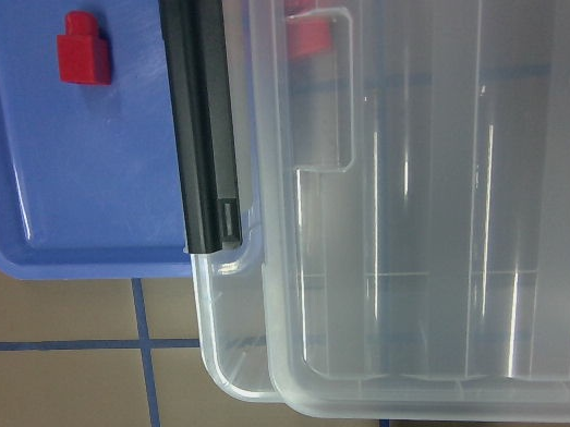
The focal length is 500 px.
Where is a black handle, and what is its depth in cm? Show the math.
Pixel: (203, 121)
Endpoints: (174, 127), (231, 122)
Span in pixels = √((231 - 174)² + (127 - 122)²) = 57 px
True span ≈ 3.0 cm
Depth = focal length × true span / span in pixels = 500 × 3.0 / 57 = 26.3 cm
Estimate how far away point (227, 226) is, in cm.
27.8
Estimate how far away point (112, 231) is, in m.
0.465
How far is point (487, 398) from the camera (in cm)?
28.7
